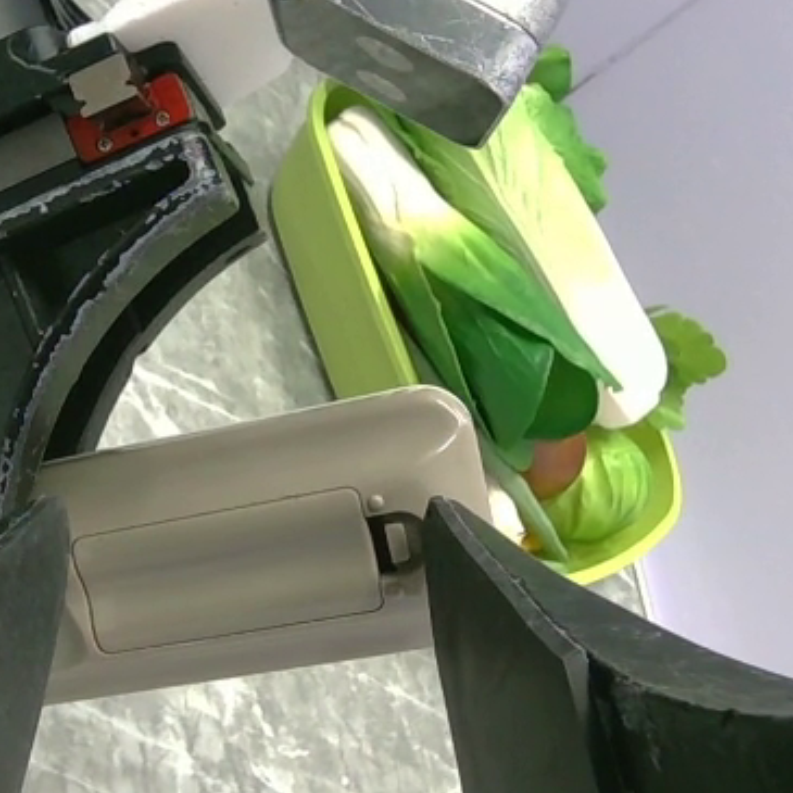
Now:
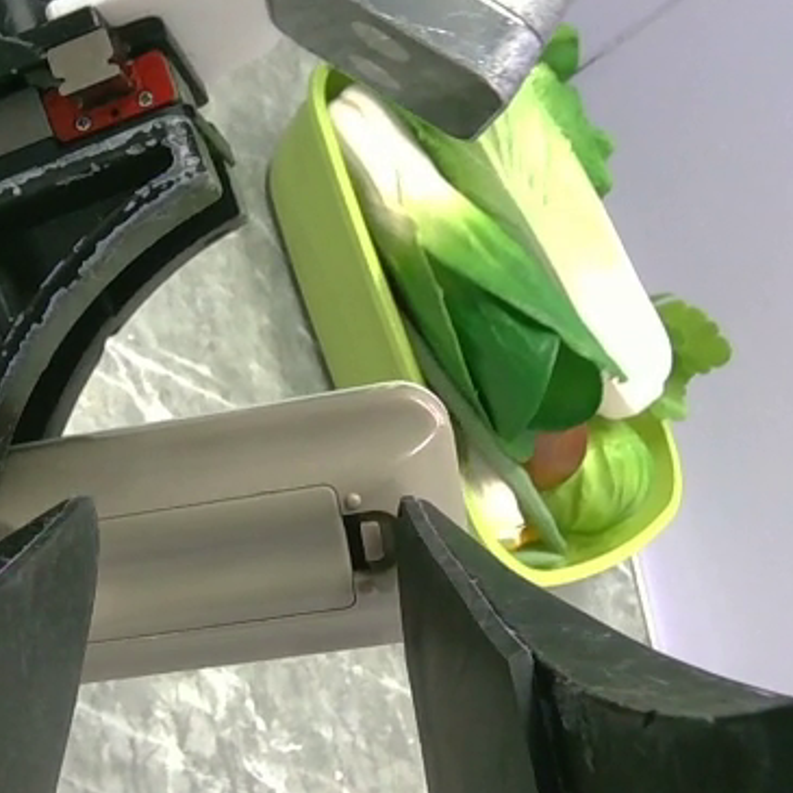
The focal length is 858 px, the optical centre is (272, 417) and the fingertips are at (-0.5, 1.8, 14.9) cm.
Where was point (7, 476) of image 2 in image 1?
[40, 487]
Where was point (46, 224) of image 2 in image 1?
[73, 242]
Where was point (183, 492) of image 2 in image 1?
[204, 499]
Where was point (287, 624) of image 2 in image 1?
[314, 629]
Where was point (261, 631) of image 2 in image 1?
[287, 636]
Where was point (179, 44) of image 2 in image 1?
[193, 66]
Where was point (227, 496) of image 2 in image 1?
[248, 502]
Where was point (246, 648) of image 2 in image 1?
[272, 654]
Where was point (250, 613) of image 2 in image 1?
[276, 619]
